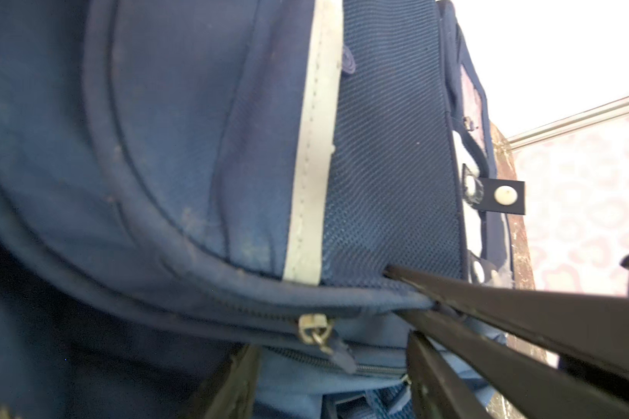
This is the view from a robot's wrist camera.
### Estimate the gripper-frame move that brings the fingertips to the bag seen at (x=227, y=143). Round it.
left 2 centimetres, up 7 centimetres, forward 0 centimetres

